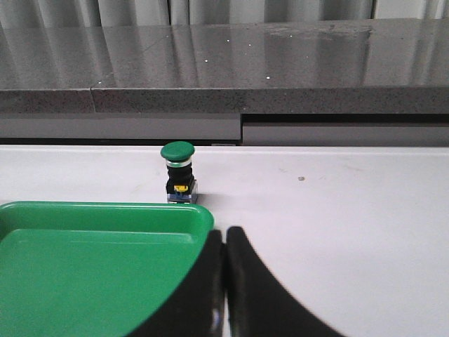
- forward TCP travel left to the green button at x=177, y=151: 264 millimeters
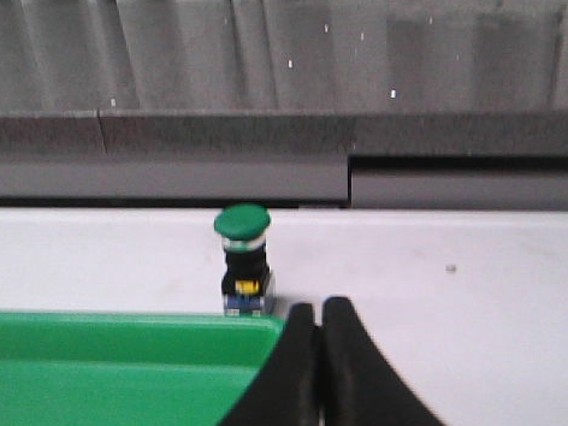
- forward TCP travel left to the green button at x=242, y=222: 257 millimeters
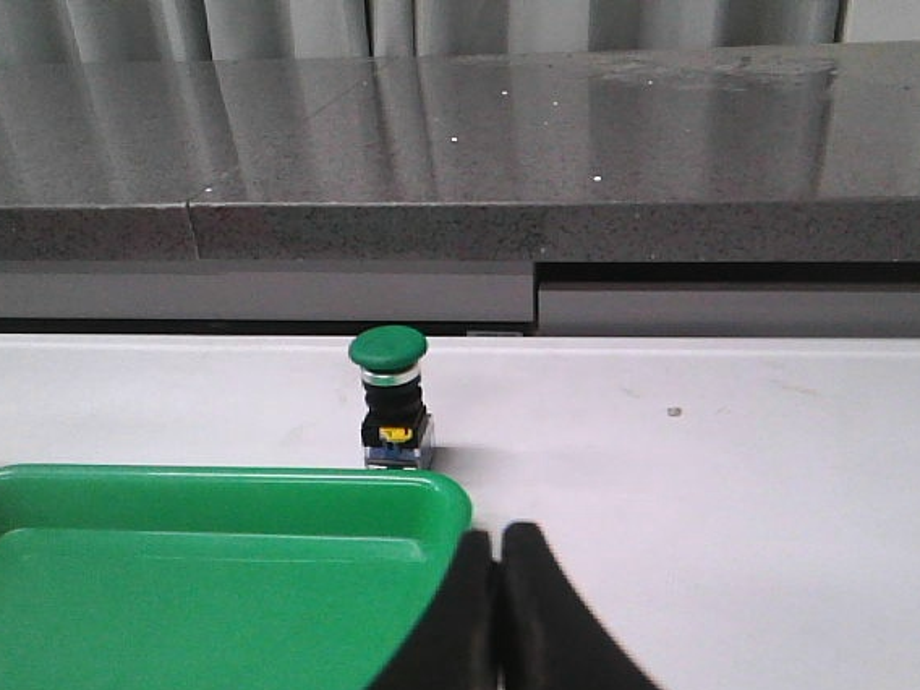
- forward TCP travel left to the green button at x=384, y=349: 263 millimeters
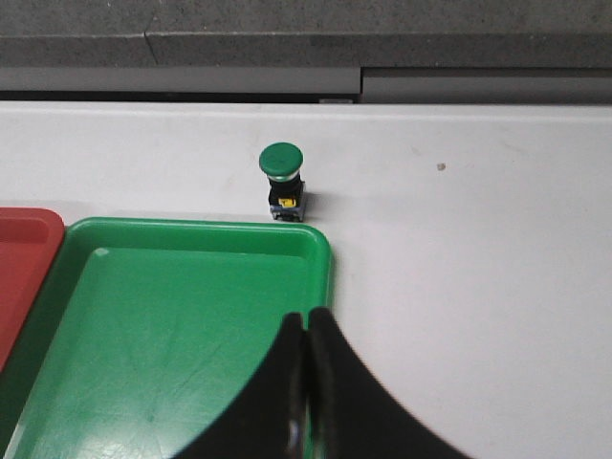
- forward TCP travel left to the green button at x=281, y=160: 294 millimeters
